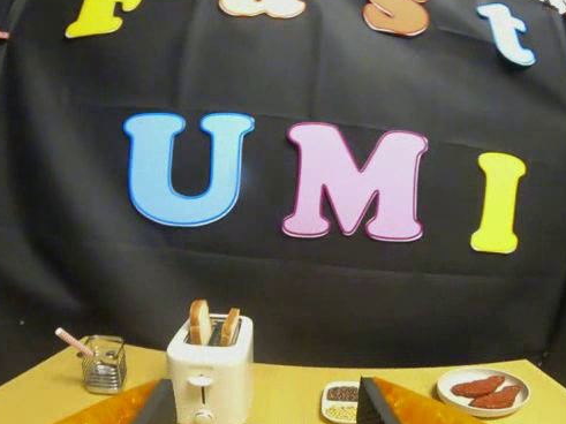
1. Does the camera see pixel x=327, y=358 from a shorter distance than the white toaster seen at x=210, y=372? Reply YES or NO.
NO.
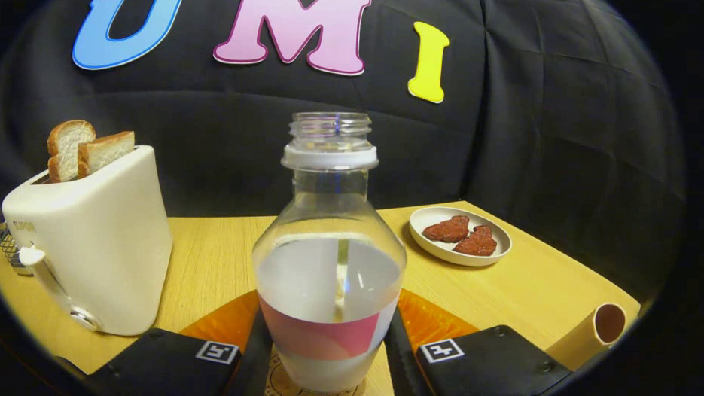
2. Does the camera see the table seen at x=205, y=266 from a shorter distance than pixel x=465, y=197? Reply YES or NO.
YES.
